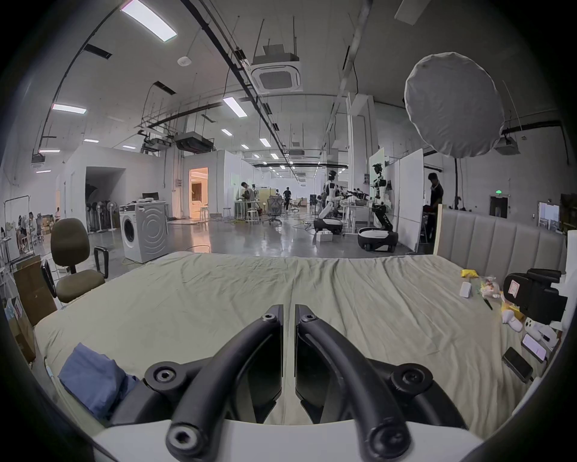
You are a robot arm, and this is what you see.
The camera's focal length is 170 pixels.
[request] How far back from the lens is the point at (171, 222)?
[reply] 5.84 metres
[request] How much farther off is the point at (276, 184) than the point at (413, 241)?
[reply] 4.68 metres
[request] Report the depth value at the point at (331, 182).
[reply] 3.93 metres
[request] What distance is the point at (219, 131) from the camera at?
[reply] 6.55 metres
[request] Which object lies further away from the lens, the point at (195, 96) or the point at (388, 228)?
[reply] the point at (195, 96)
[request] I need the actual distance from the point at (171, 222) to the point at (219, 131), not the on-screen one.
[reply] 4.54 metres
